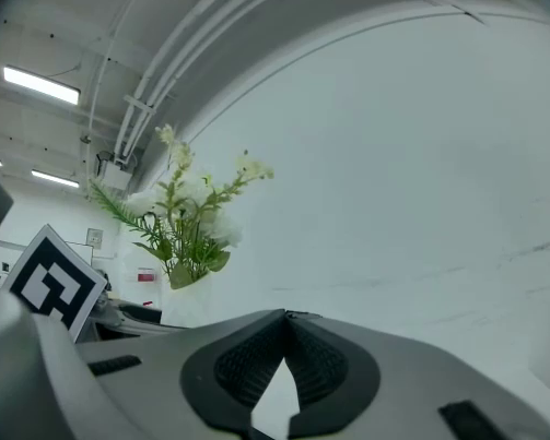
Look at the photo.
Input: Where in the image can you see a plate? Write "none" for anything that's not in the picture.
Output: none
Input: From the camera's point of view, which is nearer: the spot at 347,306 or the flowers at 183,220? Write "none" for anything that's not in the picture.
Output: flowers at 183,220
